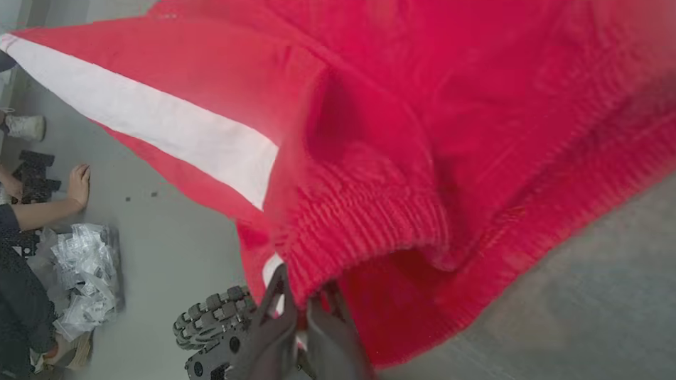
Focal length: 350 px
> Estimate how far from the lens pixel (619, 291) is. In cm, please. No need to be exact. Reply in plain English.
Pixel (619, 291) lies at roughly 13cm from the camera.
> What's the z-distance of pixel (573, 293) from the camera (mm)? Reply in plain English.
Pixel (573, 293) lies at roughly 134mm from the camera.
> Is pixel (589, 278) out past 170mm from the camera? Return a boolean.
False
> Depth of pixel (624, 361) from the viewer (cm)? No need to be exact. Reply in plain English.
The z-distance from the camera to pixel (624, 361) is 12cm.
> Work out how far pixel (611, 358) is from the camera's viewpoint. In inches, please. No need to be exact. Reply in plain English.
From where the picture was taken, pixel (611, 358) is about 5in away.
